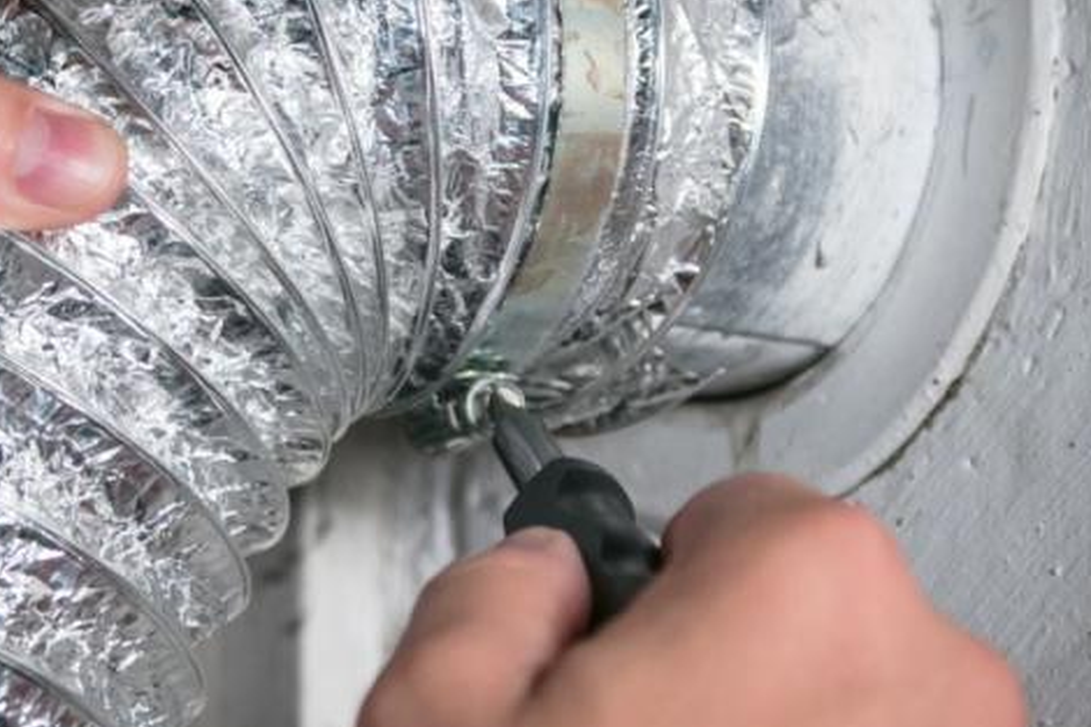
Q: the depth at the screwdriver at (572, 505)?
A: 448 mm
